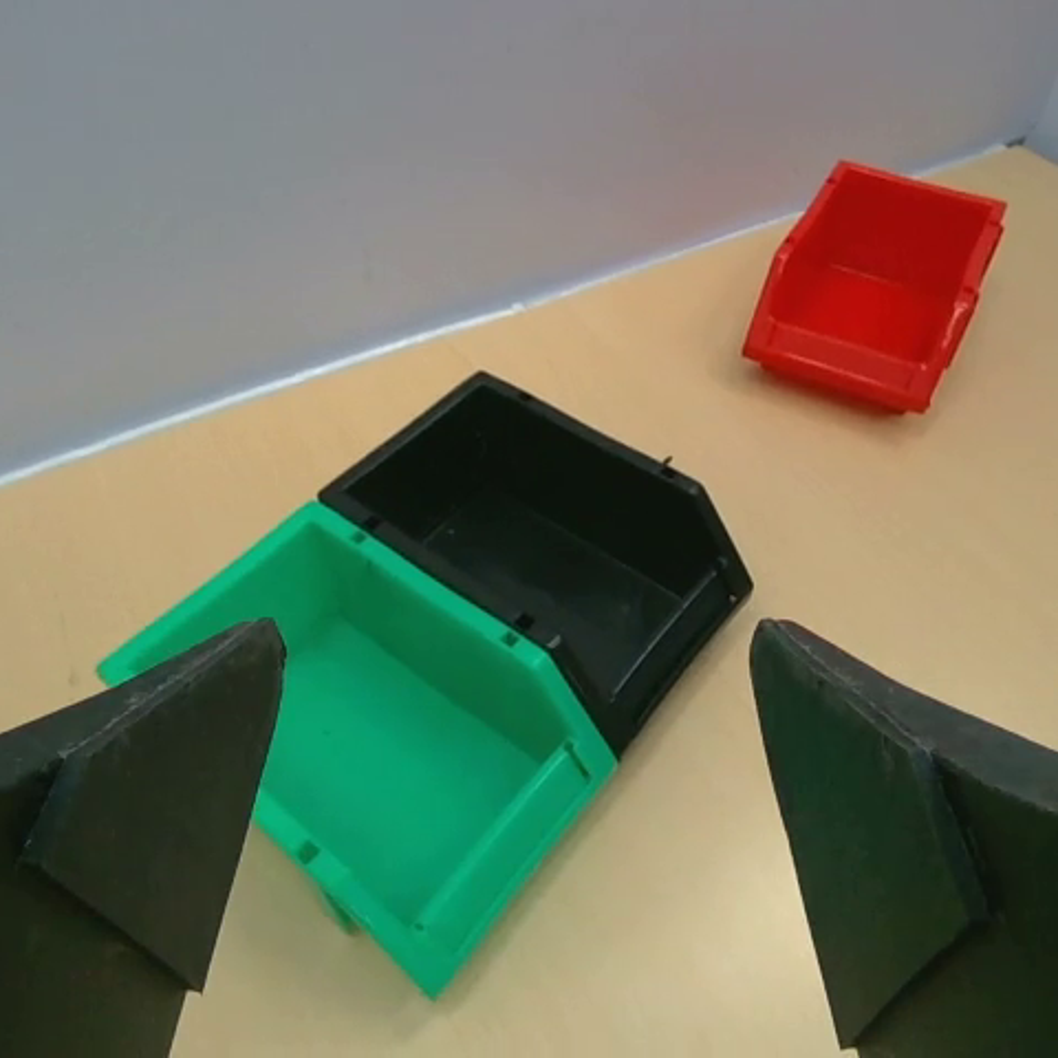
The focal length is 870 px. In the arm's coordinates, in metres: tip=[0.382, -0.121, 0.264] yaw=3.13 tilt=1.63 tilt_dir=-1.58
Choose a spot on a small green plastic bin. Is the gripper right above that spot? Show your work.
Small green plastic bin: pixel (437, 754)
Going straight down, the gripper lands at: (539, 1014)
Error right in the image: about -0.048 m
Error up in the image: about 0.108 m
Image right, in the arm's axes = (cos(yaw), sin(yaw)) = (cos(3.13), sin(3.13)) = (-1.000, 0.012)
Image up, in the arm's axes = (-sin(yaw), cos(yaw)) = (-0.012, -1.000)
Move = error right * image right + error up * image up = -0.048 * (-1.000, 0.012) + 0.108 * (-0.012, -1.000) = (0.047, -0.109) m
Goal = tip + move = (0.382, -0.121) + (0.047, -0.109) = (0.429, -0.230) m
Length of the move = sqrt(0.047^2 + (-0.109)^2) = 0.119 m
Lined up (within 0.02 m)? 0.119 >= 0.02, so no
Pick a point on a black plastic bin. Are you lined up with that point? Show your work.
Black plastic bin: pixel (583, 541)
Going straight down, the gripper lands at: (539, 1014)
Error right in the image: about 0.024 m
Error up in the image: about 0.238 m
Image right, in the arm's axes = (cos(yaw), sin(yaw)) = (cos(3.13), sin(3.13)) = (-1.000, 0.012)
Image up, in the arm's axes = (-sin(yaw), cos(yaw)) = (-0.012, -1.000)
Move = error right * image right + error up * image up = 0.024 * (-1.000, 0.012) + 0.238 * (-0.012, -1.000) = (-0.027, -0.238) m
Goal = tip + move = (0.382, -0.121) + (-0.027, -0.238) = (0.355, -0.359) m
Length of the move = sqrt((-0.027)^2 + (-0.238)^2) = 0.240 m
Lined up (within 0.02 m)? 0.240 >= 0.02, so no
